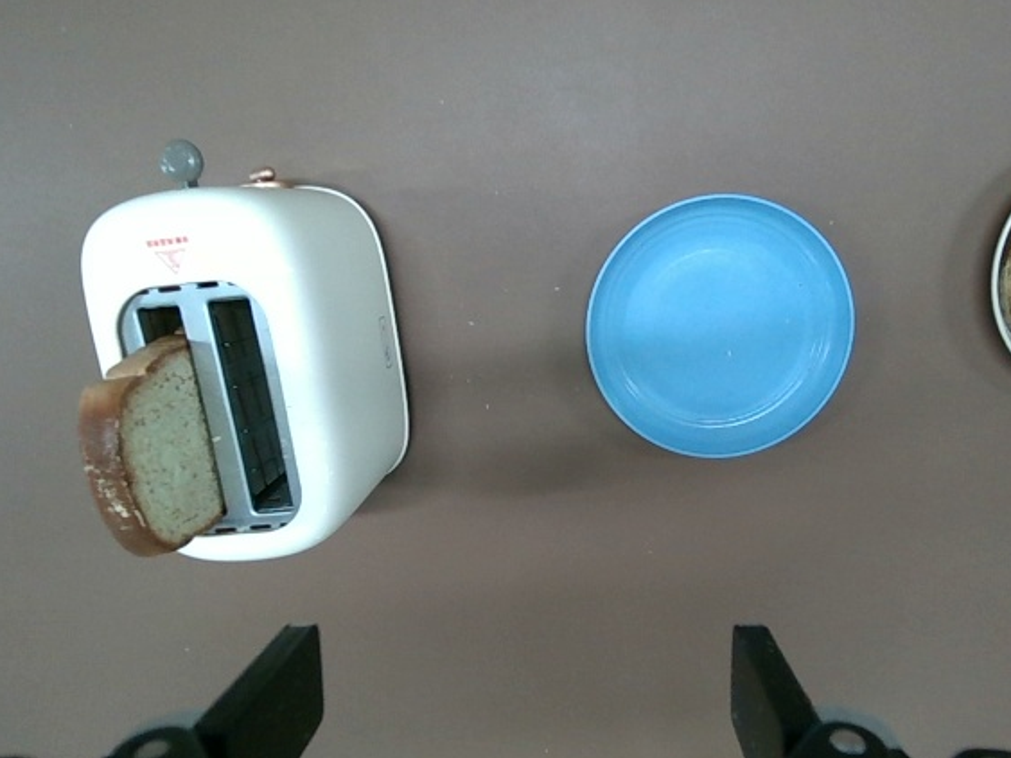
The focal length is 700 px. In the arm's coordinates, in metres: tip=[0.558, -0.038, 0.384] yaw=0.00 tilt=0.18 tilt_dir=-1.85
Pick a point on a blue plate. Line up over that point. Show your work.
Blue plate: pixel (720, 309)
Where the gripper would land: (583, 332)
Error right in the picture ≈ 0.104 m
Error up in the picture ≈ 0.012 m
Picture right, in the arm's axes = (cos(yaw), sin(yaw)) = (cos(0.00), sin(0.00)) = (1.000, 0.000)
Picture up, in the arm's axes = (-sin(yaw), cos(yaw)) = (0.000, 1.000)
Move = error right × picture right + error up × picture up = 0.104 × (1.000, 0.000) + 0.012 × (0.000, 1.000) = (0.104, 0.012) m
New position = tip + move = (0.558, -0.038) + (0.104, 0.012) = (0.662, -0.026) m
Length of the move = √(0.104² + 0.012²) = 0.105 m
Lined up already (within 0.02 m)? 0.105 ≥ 0.02, so no
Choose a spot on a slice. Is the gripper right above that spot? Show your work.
Slice: pixel (146, 444)
Where the gripper would land: (583, 332)
Error right in the picture ≈ -0.217 m
Error up in the picture ≈ -0.017 m
Picture right, in the arm's axes = (cos(yaw), sin(yaw)) = (cos(0.00), sin(0.00)) = (1.000, 0.000)
Picture up, in the arm's axes = (-sin(yaw), cos(yaw)) = (0.000, 1.000)
Move = error right × picture right + error up × picture up = -0.217 × (1.000, 0.000) + (-0.017) × (0.000, 1.000) = (-0.217, -0.017) m
New position = tip + move = (0.558, -0.038) + (-0.217, -0.017) = (0.341, -0.055) m
Length of the move = √((-0.217)² + (-0.017)²) = 0.218 m
Lined up (within 0.02 m)? 0.218 ≥ 0.02, so no
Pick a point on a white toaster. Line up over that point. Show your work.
White toaster: pixel (270, 270)
Where the gripper would land: (583, 332)
Error right in the picture ≈ -0.167 m
Error up in the picture ≈ 0.064 m
Picture right, in the arm's axes = (cos(yaw), sin(yaw)) = (cos(0.00), sin(0.00)) = (1.000, 0.000)
Picture up, in the arm's axes = (-sin(yaw), cos(yaw)) = (0.000, 1.000)
Move = error right × picture right + error up × picture up = -0.167 × (1.000, 0.000) + 0.064 × (0.000, 1.000) = (-0.167, 0.064) m
New position = tip + move = (0.558, -0.038) + (-0.167, 0.064) = (0.391, 0.026) m
Length of the move = √((-0.167)² + 0.064²) = 0.179 m
Lined up already (within 0.02 m)? 0.179 ≥ 0.02, so no
